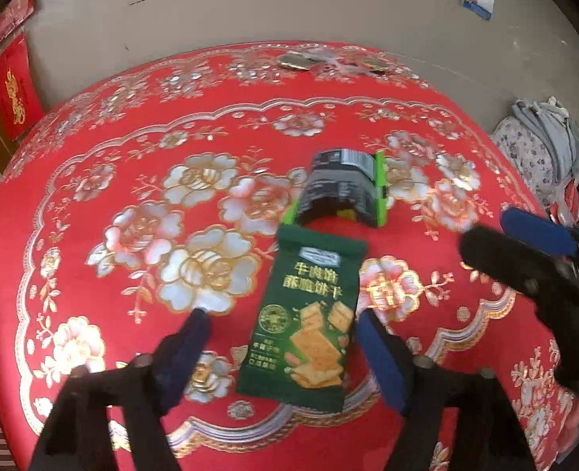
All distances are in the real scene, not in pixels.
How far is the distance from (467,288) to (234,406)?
165 mm

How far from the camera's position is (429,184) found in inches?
7.26

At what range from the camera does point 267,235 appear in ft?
0.477

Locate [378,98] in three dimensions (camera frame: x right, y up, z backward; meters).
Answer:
(0.116, 0.178, -0.264)

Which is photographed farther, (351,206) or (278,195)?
(278,195)

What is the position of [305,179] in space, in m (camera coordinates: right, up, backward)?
(0.012, 0.040, -0.173)

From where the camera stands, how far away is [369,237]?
0.492ft

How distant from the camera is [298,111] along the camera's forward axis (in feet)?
0.740

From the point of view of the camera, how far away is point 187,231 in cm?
14.3

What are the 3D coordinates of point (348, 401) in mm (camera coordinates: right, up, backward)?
(31, -83, -98)

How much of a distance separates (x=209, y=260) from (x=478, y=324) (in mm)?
183

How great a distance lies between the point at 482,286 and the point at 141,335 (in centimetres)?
22.9

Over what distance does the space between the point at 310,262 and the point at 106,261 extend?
131mm

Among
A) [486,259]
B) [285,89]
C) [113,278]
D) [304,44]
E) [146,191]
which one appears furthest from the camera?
[304,44]

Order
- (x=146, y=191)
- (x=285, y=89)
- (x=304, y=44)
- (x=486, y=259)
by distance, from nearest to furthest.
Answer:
(x=486, y=259) → (x=146, y=191) → (x=285, y=89) → (x=304, y=44)

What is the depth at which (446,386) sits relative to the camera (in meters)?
0.054

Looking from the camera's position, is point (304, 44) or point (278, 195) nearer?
point (278, 195)

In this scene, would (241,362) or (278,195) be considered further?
(278,195)

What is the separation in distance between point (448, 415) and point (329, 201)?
0.150 m

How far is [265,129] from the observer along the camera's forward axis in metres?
0.203

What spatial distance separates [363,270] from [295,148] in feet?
0.370

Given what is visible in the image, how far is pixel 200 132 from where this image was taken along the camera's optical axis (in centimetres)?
19.8

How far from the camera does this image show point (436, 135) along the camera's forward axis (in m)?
0.234
